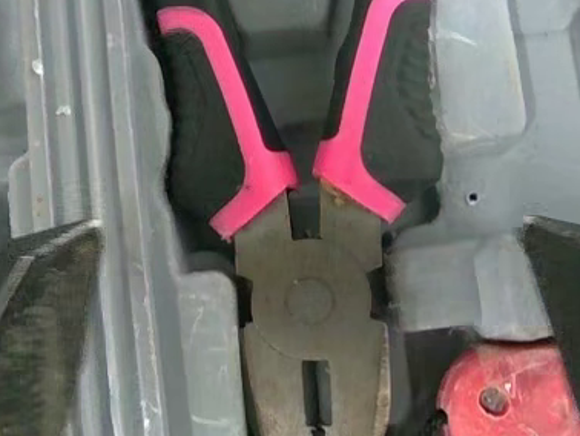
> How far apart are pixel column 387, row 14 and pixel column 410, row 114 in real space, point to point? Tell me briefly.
Roughly 1.8 cm in a straight line.
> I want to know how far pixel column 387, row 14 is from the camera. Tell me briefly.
10.4 cm.
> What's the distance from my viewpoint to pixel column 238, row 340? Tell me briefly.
About 10.7 cm from the camera.
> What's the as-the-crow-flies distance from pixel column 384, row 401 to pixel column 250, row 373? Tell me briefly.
The distance is about 2.4 cm.
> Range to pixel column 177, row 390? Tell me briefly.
Approximately 10.4 cm.
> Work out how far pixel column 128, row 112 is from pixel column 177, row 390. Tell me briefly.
Somewhere around 5.0 cm.
